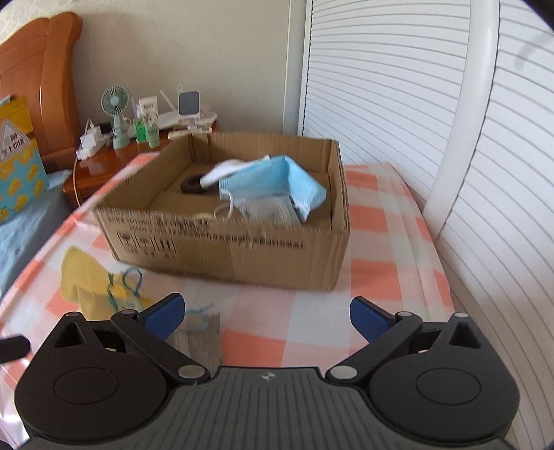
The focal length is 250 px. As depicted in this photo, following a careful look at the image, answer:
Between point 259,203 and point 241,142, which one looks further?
point 241,142

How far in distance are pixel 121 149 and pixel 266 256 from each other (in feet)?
2.418

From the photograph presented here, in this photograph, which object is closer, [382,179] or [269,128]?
[382,179]

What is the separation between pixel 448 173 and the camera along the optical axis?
303mm

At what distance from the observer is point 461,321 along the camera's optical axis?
0.072m

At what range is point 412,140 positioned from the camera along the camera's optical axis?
16.30 inches

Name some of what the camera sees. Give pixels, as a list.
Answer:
- bed headboard (48, 76)

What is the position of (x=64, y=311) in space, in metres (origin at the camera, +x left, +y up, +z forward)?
(0.230, -0.082, 0.215)

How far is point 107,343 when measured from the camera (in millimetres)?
73

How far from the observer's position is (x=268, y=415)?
0.137ft

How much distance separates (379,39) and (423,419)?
0.642 meters

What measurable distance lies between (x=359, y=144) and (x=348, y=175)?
0.776 ft

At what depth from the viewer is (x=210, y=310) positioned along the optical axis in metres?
0.223

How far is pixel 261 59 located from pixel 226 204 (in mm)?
806

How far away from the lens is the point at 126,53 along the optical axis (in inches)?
25.97

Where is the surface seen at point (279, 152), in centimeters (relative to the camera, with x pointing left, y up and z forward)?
(-1.8, 14.2, 41.0)

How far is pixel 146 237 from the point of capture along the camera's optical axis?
231mm

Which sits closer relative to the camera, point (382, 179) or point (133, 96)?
point (382, 179)
